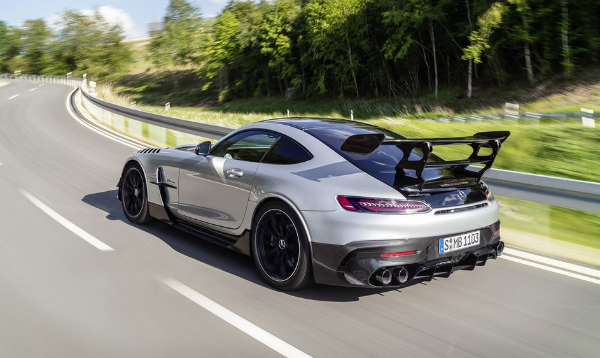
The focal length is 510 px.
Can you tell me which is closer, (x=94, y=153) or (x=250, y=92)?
(x=94, y=153)

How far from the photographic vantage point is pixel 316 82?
52.0 meters

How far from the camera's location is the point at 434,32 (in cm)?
4244

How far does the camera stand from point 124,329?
11.5 ft

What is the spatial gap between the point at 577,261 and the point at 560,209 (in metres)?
1.33

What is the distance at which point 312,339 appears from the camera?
3.42 meters

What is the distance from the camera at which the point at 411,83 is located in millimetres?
45322

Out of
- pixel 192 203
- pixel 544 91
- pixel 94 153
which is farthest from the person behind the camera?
pixel 544 91

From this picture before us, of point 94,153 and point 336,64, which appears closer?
point 94,153

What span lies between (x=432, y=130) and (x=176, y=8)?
71.9 m

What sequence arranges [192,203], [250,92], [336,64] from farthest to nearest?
[250,92], [336,64], [192,203]

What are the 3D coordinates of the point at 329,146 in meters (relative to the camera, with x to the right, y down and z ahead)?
(0.24, -0.27, 4.31)

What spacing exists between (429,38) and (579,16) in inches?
475

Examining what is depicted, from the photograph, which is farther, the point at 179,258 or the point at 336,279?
the point at 179,258

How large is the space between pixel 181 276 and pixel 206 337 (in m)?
1.21

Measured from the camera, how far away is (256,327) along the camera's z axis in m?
3.57

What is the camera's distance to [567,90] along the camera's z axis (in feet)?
98.8

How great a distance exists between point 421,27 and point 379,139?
4153 centimetres

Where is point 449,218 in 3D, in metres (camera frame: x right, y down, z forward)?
(1.11, 0.30, 3.85)

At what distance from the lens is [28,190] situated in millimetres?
7946

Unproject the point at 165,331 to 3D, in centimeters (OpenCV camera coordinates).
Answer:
(-91, 103, 348)

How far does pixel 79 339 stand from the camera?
3.36 m

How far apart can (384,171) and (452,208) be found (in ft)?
1.90
